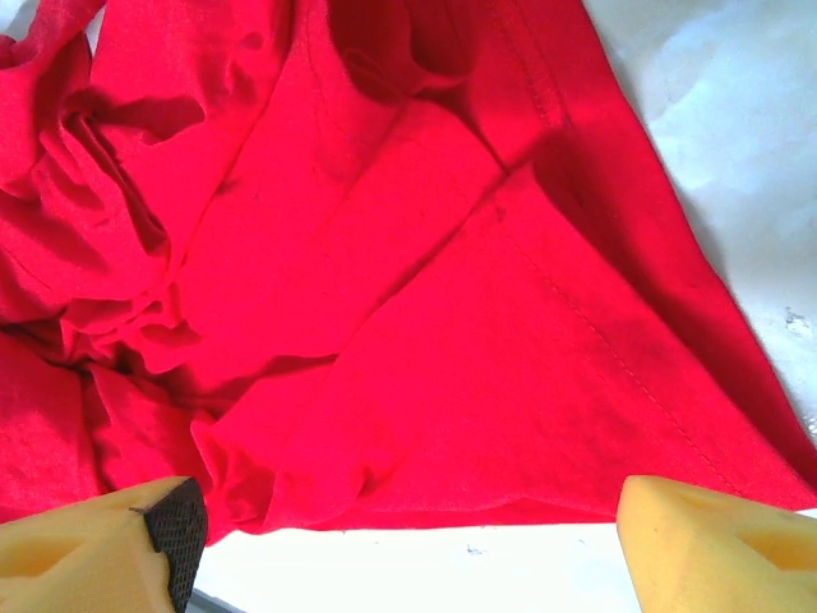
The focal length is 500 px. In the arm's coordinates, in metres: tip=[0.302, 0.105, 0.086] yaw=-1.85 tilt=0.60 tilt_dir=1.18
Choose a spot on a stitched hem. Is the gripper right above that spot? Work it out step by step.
Stitched hem: pixel (613, 345)
Where the gripper would land: (528, 374)
Offset right in the picture ≈ 0.019 m
Offset up in the picture ≈ 0.012 m
Picture right, in the arm's axes = (cos(yaw), sin(yaw)) = (cos(-1.85), sin(-1.85)) = (-0.276, -0.961)
Picture up, in the arm's axes = (-sin(yaw), cos(yaw)) = (0.961, -0.276)
Move = offset right · picture right + offset up · picture up = 0.019 · (-0.276, -0.961) + 0.012 · (0.961, -0.276) = (0.006, -0.022) m
Target = tip + move = (0.302, 0.105) + (0.006, -0.022) = (0.308, 0.083) m
Length of the move = √(0.006² + (-0.022)²) = 0.023 m
Lined up (within 0.02 m)? 0.023 ≥ 0.02, so no
